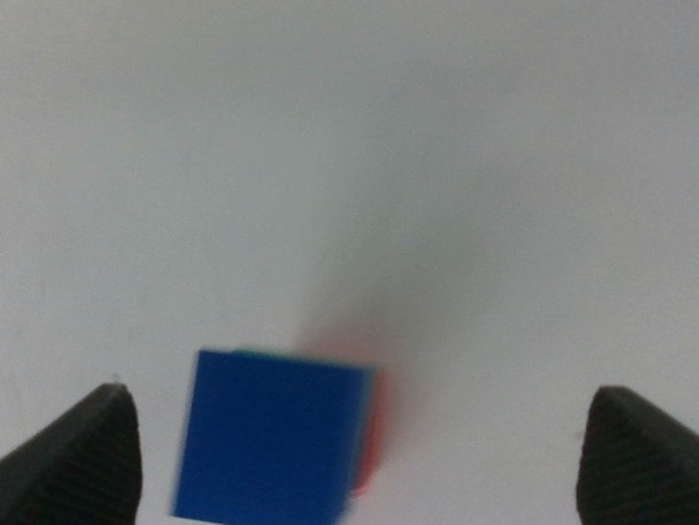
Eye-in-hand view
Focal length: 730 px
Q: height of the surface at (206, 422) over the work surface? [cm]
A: 14.6cm
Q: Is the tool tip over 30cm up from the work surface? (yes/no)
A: No
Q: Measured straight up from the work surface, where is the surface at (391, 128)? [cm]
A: 0.0cm
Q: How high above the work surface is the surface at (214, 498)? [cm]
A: 14.4cm
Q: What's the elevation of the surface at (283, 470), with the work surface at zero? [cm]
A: 14.5cm
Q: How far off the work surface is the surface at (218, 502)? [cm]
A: 14.4cm
